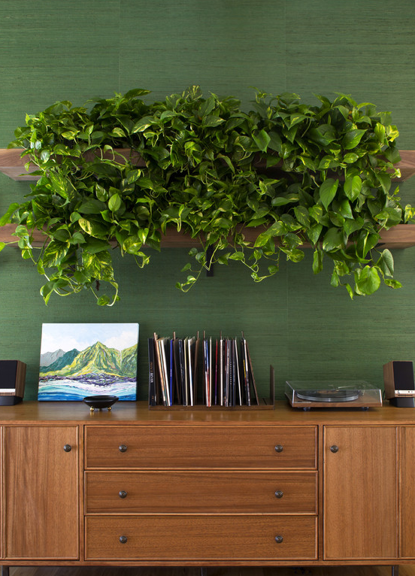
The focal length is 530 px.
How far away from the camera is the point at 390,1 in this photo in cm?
262

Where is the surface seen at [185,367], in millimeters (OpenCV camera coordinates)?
(-99, 354, 2347)

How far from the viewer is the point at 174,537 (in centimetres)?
208

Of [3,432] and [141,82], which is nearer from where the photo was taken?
[3,432]

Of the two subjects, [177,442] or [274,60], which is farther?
[274,60]

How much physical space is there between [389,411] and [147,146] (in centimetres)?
151

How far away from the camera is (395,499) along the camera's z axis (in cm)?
209

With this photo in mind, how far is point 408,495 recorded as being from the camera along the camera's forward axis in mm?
2090

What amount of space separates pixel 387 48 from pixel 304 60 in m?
0.41

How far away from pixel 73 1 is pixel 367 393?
7.70ft

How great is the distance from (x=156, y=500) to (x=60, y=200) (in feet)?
4.13

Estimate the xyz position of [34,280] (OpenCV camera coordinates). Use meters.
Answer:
(-0.86, -0.04, 2.62)

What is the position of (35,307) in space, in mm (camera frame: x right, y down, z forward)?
(-851, 95, 2617)

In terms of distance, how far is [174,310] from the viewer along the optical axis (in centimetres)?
260

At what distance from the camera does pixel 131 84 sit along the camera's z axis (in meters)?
2.62

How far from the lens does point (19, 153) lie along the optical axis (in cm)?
227

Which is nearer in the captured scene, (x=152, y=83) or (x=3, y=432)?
(x=3, y=432)

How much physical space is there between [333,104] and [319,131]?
0.16 meters

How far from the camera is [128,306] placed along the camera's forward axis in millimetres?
2606

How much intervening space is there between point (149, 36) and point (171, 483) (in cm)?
210

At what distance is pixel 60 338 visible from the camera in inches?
101
